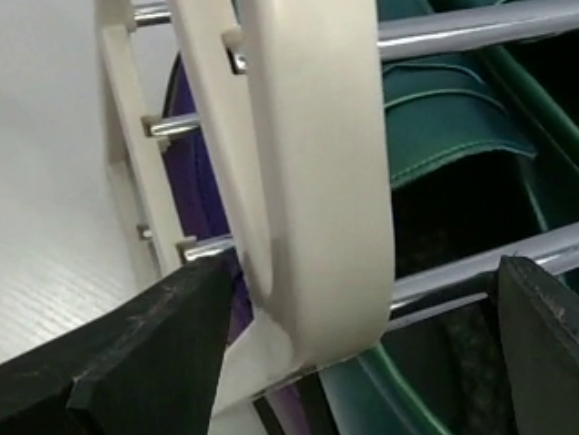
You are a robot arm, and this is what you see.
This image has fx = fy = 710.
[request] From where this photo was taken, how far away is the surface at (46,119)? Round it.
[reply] Somewhere near 50 cm.
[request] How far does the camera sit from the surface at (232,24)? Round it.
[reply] Roughly 14 cm from the viewpoint.
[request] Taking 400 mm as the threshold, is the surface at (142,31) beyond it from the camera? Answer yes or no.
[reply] Yes.
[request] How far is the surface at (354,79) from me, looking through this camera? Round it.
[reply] Looks like 10 cm.
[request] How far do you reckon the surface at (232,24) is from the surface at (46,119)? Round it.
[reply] I'd say 39 cm.
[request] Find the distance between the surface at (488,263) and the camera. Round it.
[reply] The camera is 15 cm from the surface at (488,263).
